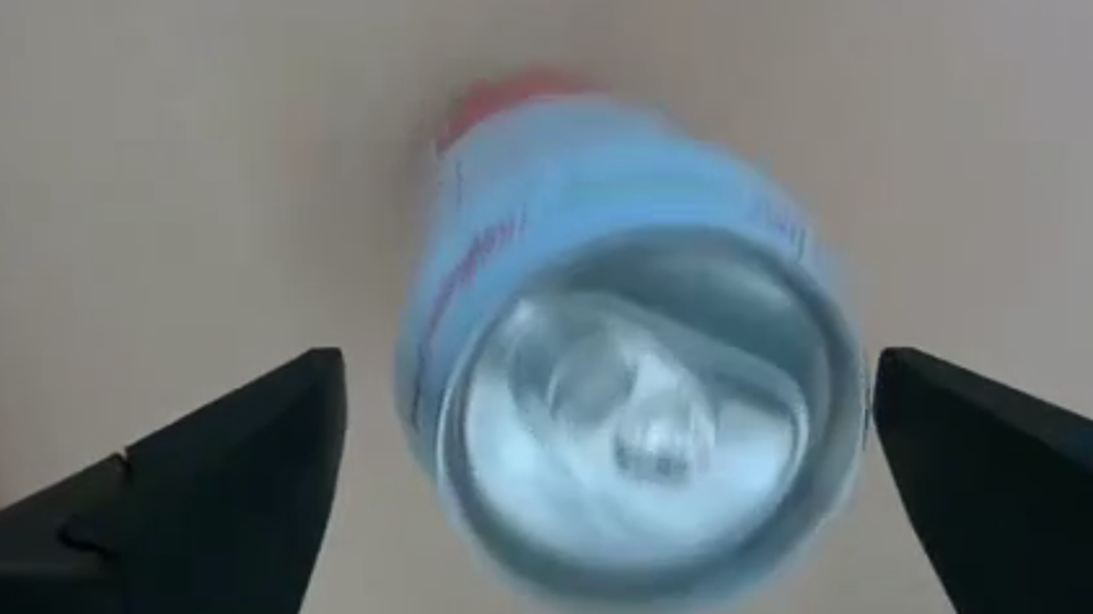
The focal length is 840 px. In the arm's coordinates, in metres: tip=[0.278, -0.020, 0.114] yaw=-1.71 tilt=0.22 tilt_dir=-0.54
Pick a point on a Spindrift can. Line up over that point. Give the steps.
Spindrift can: at (628, 358)
Where the gripper would land: (611, 385)
Gap right in the image ≈ 0.003 m
Gap up in the image ≈ 0.002 m
Image right, in the arm's axes = (cos(yaw), sin(yaw)) = (cos(-1.71), sin(-1.71)) = (-0.139, -0.990)
Image up, in the arm's axes = (-sin(yaw), cos(yaw)) = (0.990, -0.139)
Move = gap right · image right + gap up · image up = 0.003 · (-0.139, -0.990) + 0.002 · (0.990, -0.139) = (0.002, -0.003) m
New position = tip + move = (0.278, -0.020) + (0.002, -0.003) = (0.280, -0.023) m
Distance to move = √(0.002² + (-0.003)²) = 0.004 m
Already lined up (within 0.02 m)? 0.004 < 0.02, so yes
